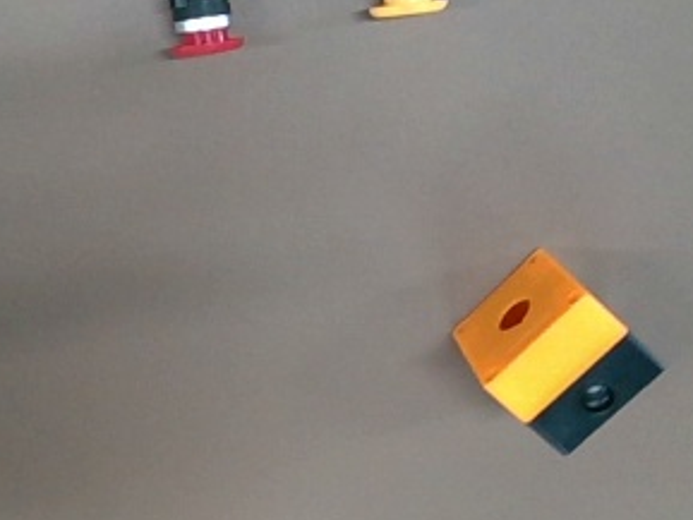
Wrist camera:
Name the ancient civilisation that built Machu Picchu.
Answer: The Inca civilisation built Machu Picchu.
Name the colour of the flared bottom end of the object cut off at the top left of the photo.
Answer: It is red.
What depth would a depth sensor at the camera report for the surface at 15,295? Answer in a sentence.
Answer: It's roughly 51.6 centimetres from the lens.
Along the viewing direction, how far away is the surface at 248,255? Tell me briefly.
Answer: Estimated at 52.8 centimetres.
depth from camera for the surface at 8,17
Tell me briefly.
Answer: Maybe 46.8 centimetres.
Need to know the nearer one: the surface at 679,269 or the orange-and-black cube at 557,353. Answer in a sentence.
Answer: That would be the orange-and-black cube at 557,353.
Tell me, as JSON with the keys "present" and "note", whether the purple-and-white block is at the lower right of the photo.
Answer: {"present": false, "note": "The block at the lower right is orange-yellow and black, not purple and white."}
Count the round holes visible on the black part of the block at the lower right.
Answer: One hole
